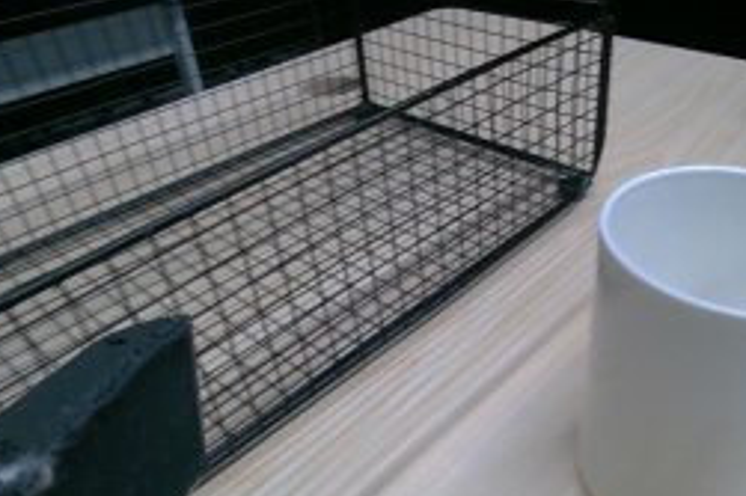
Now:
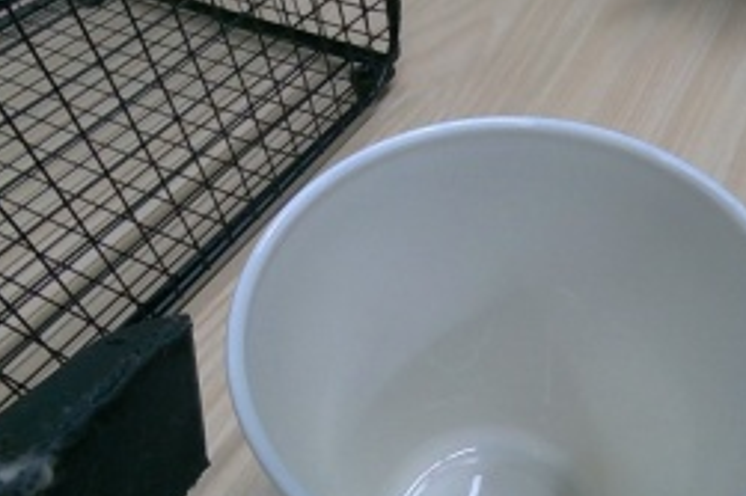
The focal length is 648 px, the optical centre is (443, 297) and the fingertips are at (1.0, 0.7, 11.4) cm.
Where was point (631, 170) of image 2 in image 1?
out of view
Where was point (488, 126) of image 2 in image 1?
[691, 171]
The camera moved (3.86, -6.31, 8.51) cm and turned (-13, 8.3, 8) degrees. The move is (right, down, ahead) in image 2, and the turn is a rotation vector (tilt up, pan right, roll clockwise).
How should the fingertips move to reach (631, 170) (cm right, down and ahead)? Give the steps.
In image 1: out of view, so can't triangulate
Depth by eye ~ 10.3 cm
Right of the camera = (x - centre x) * depth / focal length = (631 - 443) * 10.3 / 648 = 3.0 cm
Down from the camera = (y - centre y) * depth / focal length = (170 - 297) * 10.3 / 648 = -2.0 cm
From the fingertips = (right, down, depth) - fingertips = (3.0, -2.0, 10.3) - (1.0, 0.7, 11.4) = (2.0, -2.7, -1.1) cm
Would the fingertips close on that exact spot? no
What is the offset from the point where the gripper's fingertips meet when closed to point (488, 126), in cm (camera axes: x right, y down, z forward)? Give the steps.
In image 1: (691, 171)
Lens distortion: small
Corrected for the turn = (691, 171) rotated by (13, -8.3, -8) degrees = (572, -11)
Parallax in y = -11 - 126 = -137 px
Pixels from centre = -11 - 297 = -308 px
Depth = (focal length * move down - pixels from centre * move ahead) / parallax = (648 * (-6.31) - (-308) * 8.51) / (-137) = (-4088.88 - (-2621.08)) / (-137) = -1467.8 / (-137) = 10.7 cm
Right of the camera = (x - centre x) * depth / focal length = (488 - 443) * 10.7 / 648 = 0.7 cm
Down from the camera = (y - centre y) * depth / focal length = (126 - 297) * 10.7 / 648 = -2.8 cm
From the fingertips = (right, down, depth) - fingertips = (0.7, -2.8, 10.7) - (1.0, 0.7, 11.4) = (-0.3, -3.5, -0.7) cm
Would the fingertips close on that exact spot? no
